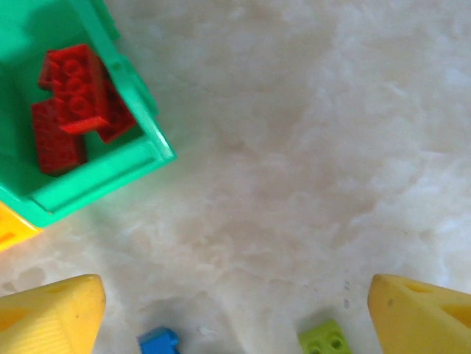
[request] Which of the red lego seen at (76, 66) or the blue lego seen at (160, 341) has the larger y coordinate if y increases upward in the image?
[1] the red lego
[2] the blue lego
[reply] 1
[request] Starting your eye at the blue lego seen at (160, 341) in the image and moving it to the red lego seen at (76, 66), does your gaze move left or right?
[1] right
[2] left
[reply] 2
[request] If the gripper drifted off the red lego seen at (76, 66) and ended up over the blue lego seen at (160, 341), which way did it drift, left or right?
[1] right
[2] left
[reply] 1
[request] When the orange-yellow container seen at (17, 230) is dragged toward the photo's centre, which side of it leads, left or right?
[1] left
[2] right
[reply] 2
